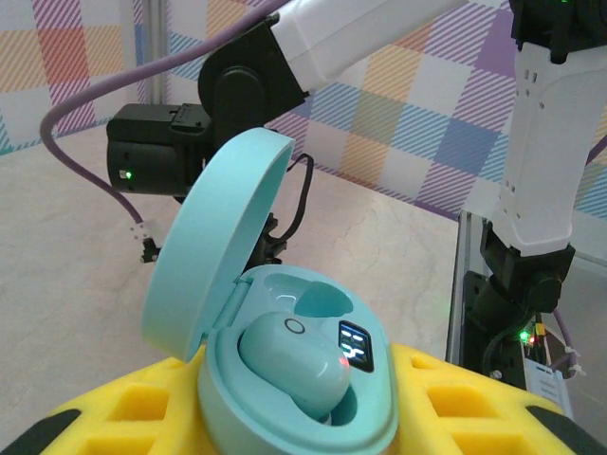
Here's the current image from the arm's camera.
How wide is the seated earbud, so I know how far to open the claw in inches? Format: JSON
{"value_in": 0.5}
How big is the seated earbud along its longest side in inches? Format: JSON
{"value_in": 0.8}
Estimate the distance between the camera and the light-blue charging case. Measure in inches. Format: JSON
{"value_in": 2.3}
